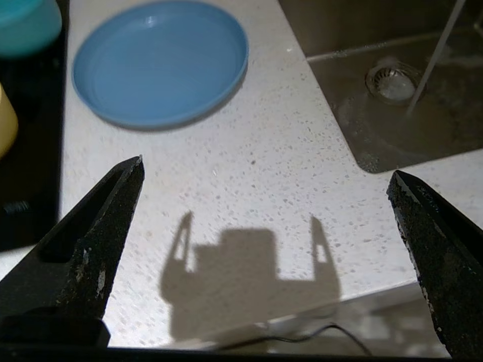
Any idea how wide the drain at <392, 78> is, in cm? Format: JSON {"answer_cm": 10.2}
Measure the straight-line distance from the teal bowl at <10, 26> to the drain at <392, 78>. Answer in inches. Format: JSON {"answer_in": 26.0}
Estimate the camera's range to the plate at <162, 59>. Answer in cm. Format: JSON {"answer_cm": 39.7}
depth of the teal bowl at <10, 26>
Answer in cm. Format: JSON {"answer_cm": 36.8}
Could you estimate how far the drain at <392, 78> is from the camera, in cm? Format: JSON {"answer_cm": 67.8}
